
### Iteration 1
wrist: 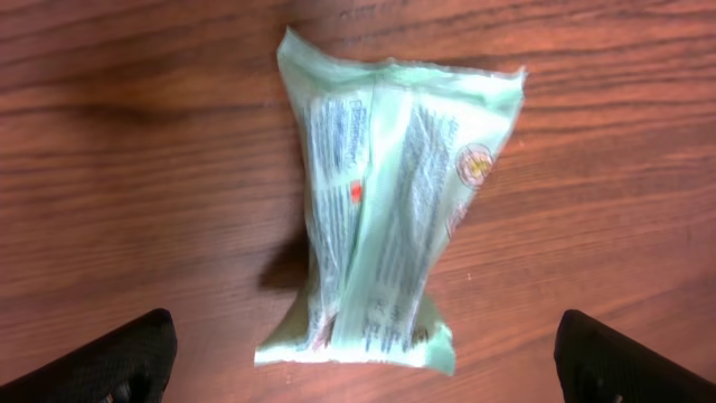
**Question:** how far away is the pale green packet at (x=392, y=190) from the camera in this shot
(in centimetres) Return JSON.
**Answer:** {"value_cm": 11.5}

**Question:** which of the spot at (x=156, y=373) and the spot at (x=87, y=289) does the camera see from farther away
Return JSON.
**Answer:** {"value": "spot at (x=87, y=289)"}

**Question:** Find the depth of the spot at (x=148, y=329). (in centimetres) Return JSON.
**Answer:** {"value_cm": 8.4}

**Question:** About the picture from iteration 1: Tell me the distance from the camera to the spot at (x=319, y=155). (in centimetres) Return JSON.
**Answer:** {"value_cm": 10.4}


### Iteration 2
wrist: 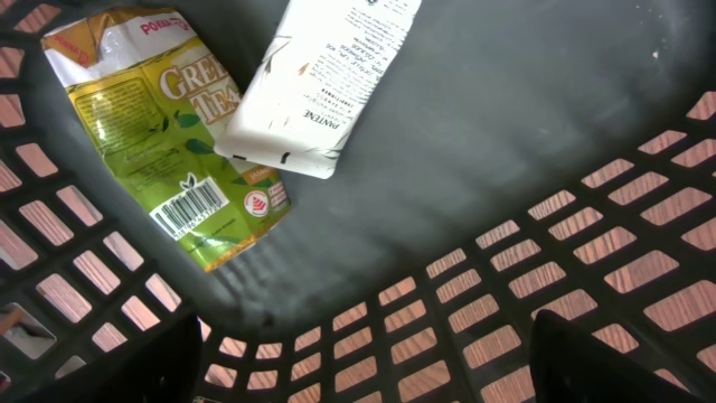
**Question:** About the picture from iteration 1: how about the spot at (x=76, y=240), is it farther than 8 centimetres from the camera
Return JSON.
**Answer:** {"value": true}

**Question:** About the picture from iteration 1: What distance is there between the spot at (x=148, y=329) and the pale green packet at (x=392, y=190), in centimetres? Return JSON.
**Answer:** {"value_cm": 7.5}


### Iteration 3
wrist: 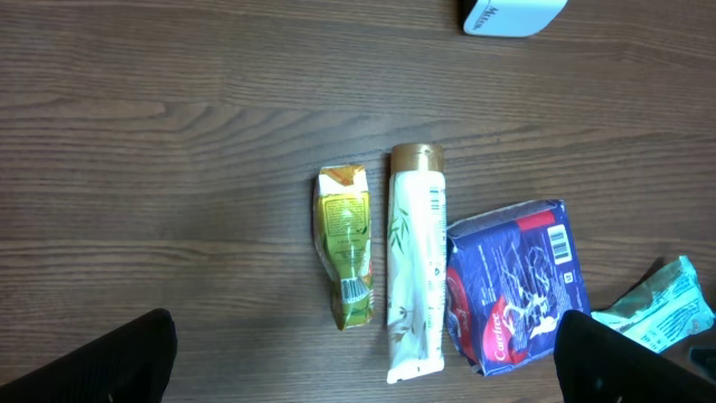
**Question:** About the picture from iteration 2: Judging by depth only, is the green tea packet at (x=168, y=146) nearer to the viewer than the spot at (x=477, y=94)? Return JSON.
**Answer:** {"value": true}

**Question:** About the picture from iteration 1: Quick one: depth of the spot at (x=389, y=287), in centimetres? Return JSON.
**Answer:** {"value_cm": 12.9}


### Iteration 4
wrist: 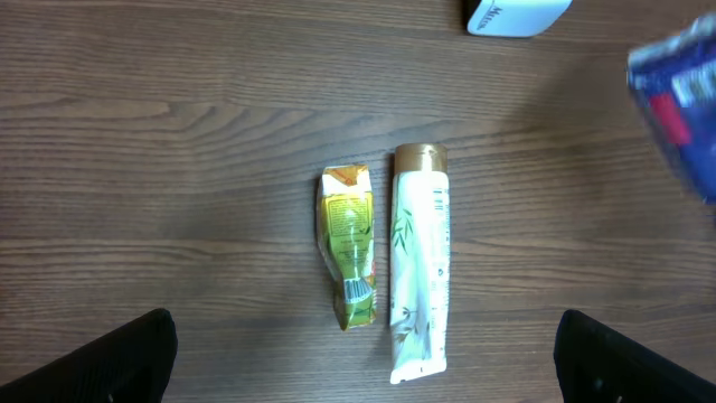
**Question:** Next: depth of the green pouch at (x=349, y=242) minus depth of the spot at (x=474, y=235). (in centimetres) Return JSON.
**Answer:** {"value_cm": -8.1}

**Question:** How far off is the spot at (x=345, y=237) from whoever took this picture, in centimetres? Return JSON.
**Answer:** {"value_cm": 28.6}

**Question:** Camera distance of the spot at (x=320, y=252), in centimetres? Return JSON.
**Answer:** {"value_cm": 34.1}


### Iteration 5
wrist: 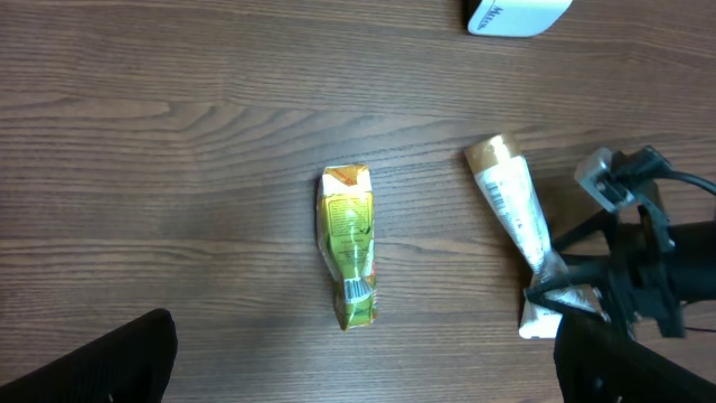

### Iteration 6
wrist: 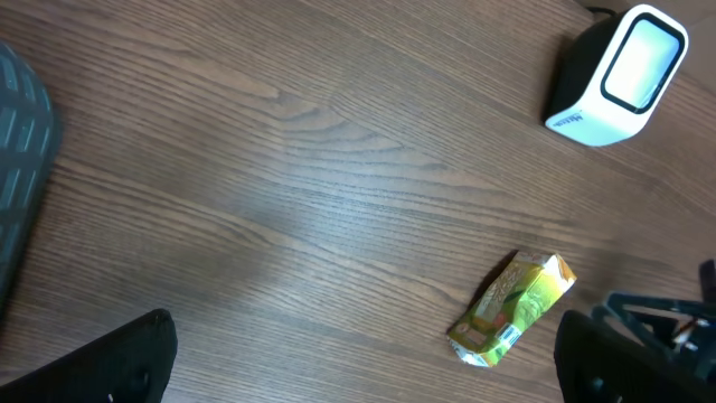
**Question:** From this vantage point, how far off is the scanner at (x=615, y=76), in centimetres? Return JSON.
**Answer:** {"value_cm": 36.5}

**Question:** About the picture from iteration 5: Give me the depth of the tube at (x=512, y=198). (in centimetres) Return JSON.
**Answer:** {"value_cm": 32.5}

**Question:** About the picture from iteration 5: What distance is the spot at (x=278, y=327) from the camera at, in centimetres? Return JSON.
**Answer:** {"value_cm": 33.0}

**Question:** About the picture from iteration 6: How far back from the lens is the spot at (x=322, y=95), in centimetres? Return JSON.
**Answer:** {"value_cm": 34.9}

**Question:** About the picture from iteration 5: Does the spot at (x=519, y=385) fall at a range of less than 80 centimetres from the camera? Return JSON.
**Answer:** {"value": true}

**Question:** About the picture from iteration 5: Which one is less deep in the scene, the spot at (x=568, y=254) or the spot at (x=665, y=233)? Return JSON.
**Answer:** {"value": "spot at (x=665, y=233)"}

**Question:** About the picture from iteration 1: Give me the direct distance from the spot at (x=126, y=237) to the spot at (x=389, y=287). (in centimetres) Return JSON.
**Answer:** {"value_cm": 10.4}

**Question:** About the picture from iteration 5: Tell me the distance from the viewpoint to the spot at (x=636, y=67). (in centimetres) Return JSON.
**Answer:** {"value_cm": 41.2}

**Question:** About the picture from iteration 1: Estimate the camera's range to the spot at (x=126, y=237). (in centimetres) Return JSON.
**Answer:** {"value_cm": 14.1}

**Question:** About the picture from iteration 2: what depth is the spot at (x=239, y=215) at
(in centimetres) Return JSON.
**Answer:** {"value_cm": 18.7}

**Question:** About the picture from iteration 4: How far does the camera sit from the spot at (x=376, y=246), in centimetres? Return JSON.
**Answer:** {"value_cm": 35.0}

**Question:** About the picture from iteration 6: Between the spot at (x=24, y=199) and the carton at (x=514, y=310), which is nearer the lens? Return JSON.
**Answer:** {"value": "spot at (x=24, y=199)"}

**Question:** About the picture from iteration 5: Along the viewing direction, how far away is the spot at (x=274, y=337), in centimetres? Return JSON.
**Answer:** {"value_cm": 33.0}

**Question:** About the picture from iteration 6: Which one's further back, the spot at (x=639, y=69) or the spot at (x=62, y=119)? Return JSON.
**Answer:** {"value": "spot at (x=639, y=69)"}

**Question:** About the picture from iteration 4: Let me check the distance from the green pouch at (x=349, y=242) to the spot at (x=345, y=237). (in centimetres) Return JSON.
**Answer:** {"value_cm": 0.5}

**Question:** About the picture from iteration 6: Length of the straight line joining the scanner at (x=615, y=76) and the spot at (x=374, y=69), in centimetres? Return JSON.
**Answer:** {"value_cm": 24.6}

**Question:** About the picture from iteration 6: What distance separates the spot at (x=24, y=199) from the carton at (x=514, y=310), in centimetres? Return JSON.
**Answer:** {"value_cm": 40.7}

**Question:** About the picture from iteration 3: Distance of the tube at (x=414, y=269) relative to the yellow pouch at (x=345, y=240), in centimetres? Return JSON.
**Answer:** {"value_cm": 6.7}

